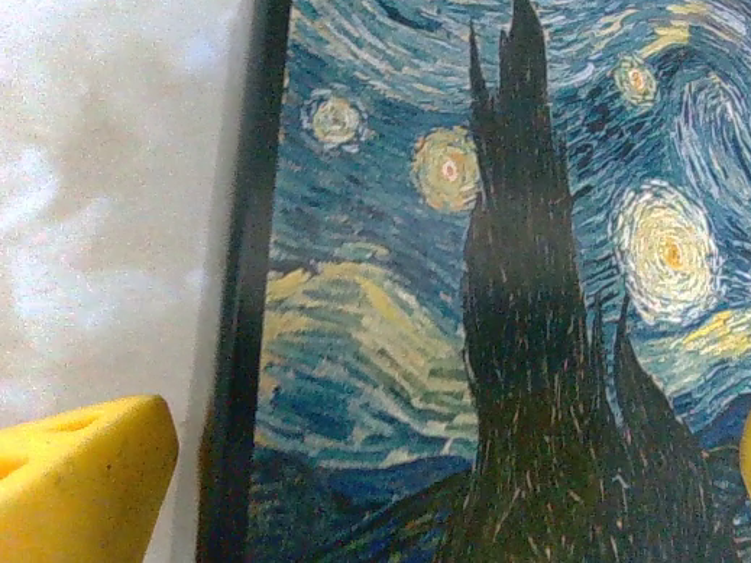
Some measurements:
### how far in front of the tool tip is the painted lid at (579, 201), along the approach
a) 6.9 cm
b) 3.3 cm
b)

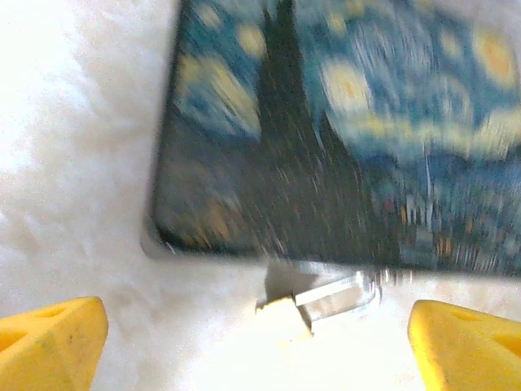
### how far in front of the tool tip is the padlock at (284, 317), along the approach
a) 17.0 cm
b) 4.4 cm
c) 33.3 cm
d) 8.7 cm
d)

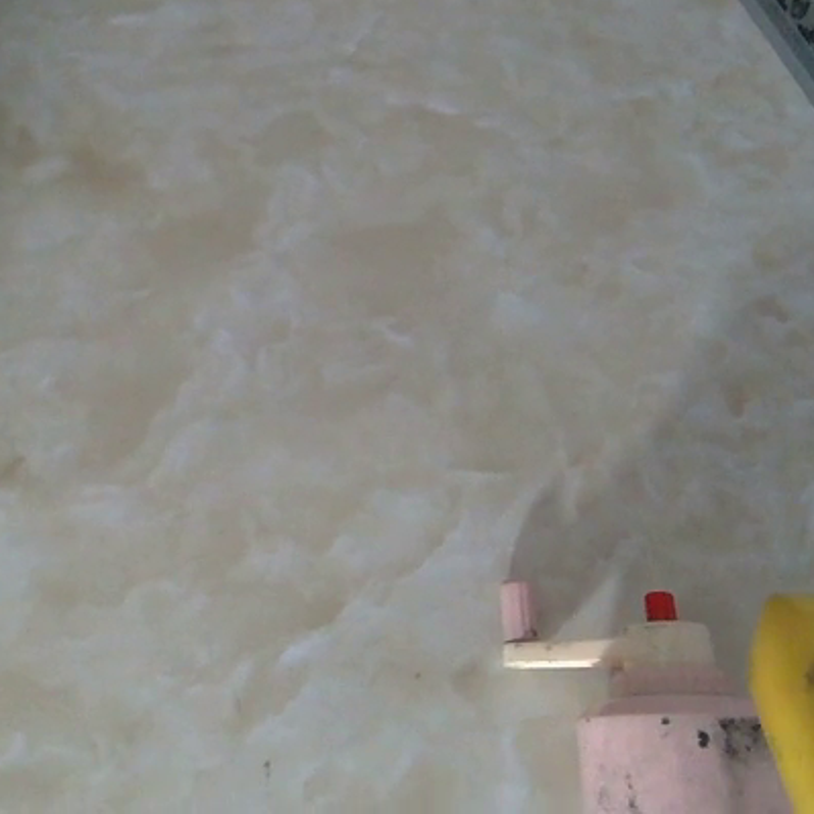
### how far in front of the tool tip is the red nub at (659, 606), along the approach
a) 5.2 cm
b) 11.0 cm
b)

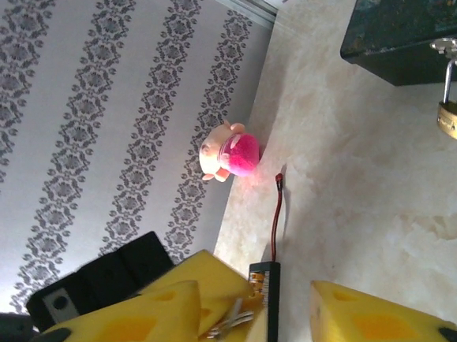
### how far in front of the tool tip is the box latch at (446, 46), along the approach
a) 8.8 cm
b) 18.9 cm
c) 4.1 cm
b)

